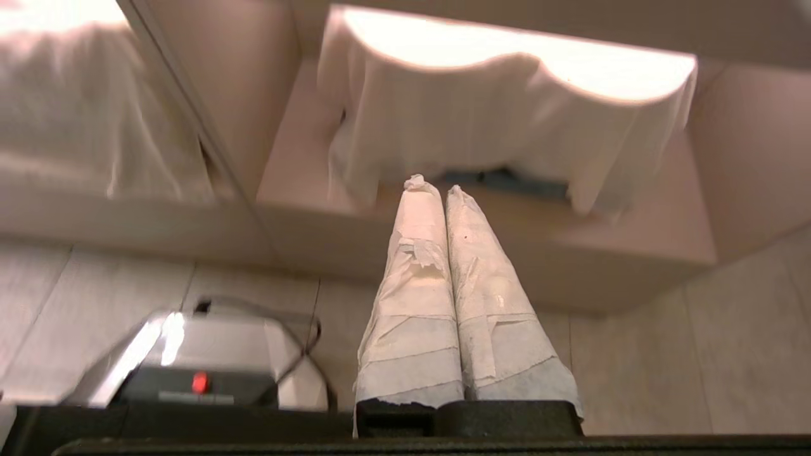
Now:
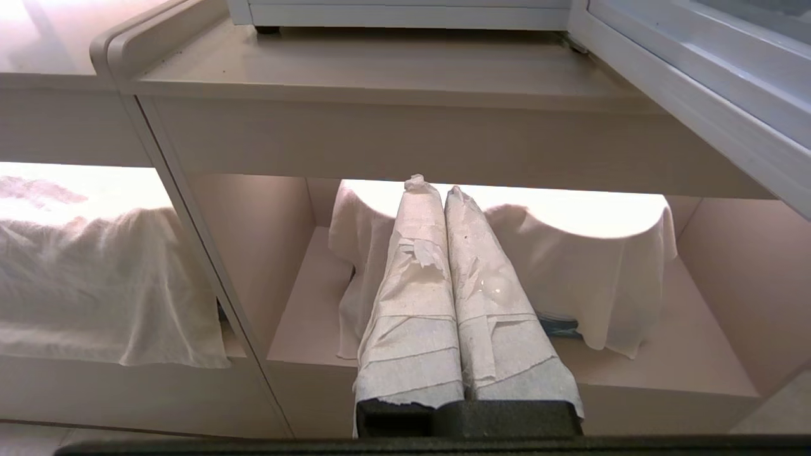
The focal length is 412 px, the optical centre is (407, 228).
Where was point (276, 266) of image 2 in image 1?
[260, 104]
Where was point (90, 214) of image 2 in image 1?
[33, 26]
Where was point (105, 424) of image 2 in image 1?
[105, 247]
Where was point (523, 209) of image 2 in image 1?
[535, 61]
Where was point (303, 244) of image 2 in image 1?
[288, 80]
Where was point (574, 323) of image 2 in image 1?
[565, 186]
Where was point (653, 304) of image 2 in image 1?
[647, 173]
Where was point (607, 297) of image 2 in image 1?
[605, 165]
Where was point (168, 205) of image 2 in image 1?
[128, 23]
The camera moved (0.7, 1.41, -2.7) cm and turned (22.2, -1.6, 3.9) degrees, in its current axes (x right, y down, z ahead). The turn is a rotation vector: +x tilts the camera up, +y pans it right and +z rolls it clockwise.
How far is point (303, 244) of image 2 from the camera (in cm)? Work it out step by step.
Same point in image 1: (288, 80)
Lens distortion: small
Without the rotation = (288, 80) rotated by (-22.2, 1.6, -3.9) degrees = (303, 253)
Parallax in y = 253 - 244 = 9 px, too small to triangulate
Depth ≈ 87.0 cm
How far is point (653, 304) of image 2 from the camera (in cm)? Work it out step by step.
Same point in image 1: (647, 173)
Lens distortion: small
Without the rotation = (647, 173) rotated by (-22.2, 1.6, -3.9) degrees = (668, 318)
Parallax in x = 668 - 653 = 15 px
Pixels from centre = 668 - 407 = 261 px
Depth = (focal length · move right - pixels from centre · move ahead) / parallax = (412 · 0.7 - 261 · (-2.7)) / 15 = (288.4 - (-704.7)) / 15 = 993.1 / 15 = 66.2 cm
